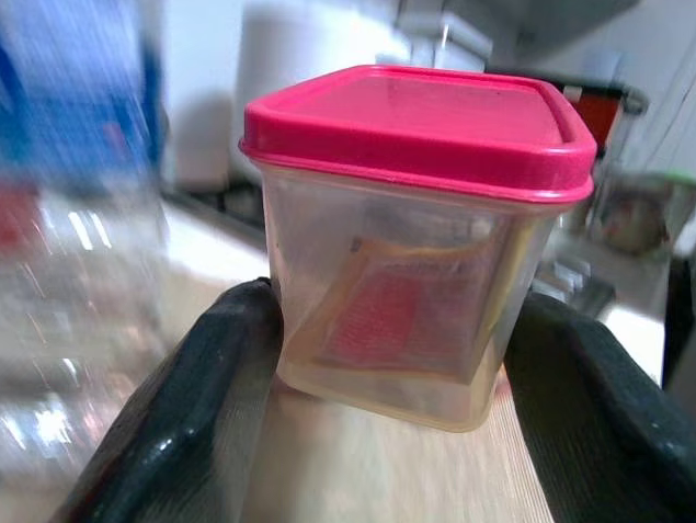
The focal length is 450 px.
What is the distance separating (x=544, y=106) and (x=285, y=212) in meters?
0.067

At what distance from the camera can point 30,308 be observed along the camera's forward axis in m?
0.132

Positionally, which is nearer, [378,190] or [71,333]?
[378,190]

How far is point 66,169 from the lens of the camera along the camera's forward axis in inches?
4.79

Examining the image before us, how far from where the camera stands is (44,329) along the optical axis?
0.135m

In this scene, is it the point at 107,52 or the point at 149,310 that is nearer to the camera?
the point at 107,52

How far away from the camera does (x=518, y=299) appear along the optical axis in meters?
0.083

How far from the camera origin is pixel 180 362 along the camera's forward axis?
0.065 meters

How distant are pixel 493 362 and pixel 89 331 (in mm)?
123

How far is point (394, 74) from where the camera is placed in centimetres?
14.3

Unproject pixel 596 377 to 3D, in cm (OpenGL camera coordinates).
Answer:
(3.6, -1.7, -6.3)

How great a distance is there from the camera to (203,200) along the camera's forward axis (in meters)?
0.510

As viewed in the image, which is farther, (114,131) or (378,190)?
(114,131)

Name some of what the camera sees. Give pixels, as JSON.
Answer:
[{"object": "pink-lidded container", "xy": [414, 234]}]

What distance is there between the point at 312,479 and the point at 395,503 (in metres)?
0.032

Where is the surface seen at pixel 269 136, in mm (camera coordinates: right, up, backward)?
(-14, 22, -78)

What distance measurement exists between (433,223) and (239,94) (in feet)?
1.472

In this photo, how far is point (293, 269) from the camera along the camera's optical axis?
0.096 m
